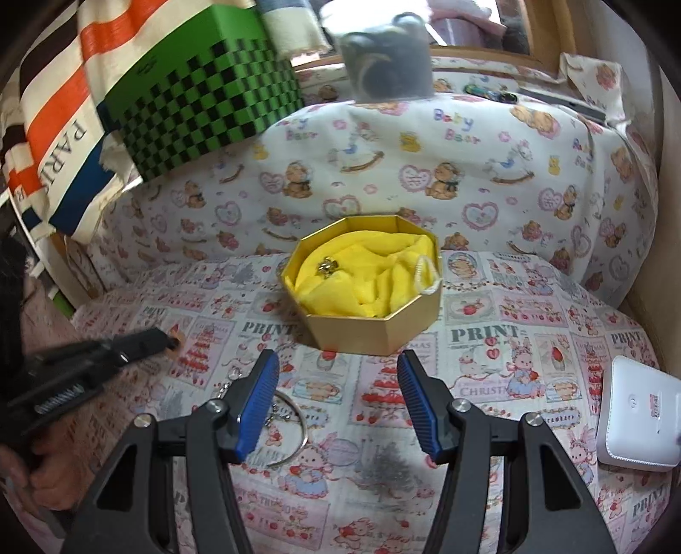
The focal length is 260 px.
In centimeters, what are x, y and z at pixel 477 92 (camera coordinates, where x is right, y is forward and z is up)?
(13.3, 17.0, 18.8)

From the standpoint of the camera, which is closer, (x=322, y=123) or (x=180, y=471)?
(x=180, y=471)

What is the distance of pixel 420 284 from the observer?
0.536 feet

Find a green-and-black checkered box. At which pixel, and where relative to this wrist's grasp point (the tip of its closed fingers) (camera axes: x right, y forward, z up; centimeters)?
(204,107), offset (-11.3, 2.8, 18.7)

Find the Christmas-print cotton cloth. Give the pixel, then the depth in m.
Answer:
[490,362], 0.146 m

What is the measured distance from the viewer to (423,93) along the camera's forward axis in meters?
0.17

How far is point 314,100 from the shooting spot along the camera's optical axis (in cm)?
25.2

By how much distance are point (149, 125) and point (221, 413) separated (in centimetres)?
26.8

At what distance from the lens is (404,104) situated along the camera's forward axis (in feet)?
0.52

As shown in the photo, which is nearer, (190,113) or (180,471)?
(180,471)

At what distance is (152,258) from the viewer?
356 millimetres

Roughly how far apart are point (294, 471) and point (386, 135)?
24.4 centimetres

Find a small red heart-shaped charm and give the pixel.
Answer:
(175, 338)

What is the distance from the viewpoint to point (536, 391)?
0.12 m

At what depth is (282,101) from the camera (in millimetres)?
206

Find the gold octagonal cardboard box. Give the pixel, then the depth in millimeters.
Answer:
(375,333), 159 millimeters

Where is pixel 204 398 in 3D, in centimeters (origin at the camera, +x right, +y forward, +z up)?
(-10.8, 17.6, -8.9)

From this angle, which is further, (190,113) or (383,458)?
(190,113)

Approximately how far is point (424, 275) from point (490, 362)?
0.245 ft

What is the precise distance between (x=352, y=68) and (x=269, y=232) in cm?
19.2

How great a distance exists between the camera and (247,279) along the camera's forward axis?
272 millimetres
